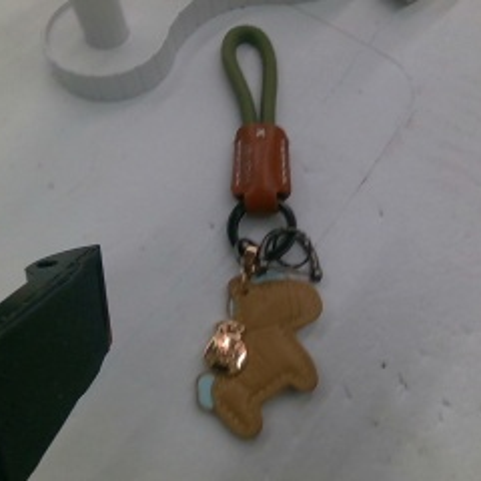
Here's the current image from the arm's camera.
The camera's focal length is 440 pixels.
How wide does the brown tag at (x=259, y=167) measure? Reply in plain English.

The brown tag at (x=259, y=167) has a width of 23 mm.

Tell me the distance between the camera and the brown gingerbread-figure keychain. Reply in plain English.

From where the picture was taken, the brown gingerbread-figure keychain is about 154 mm away.

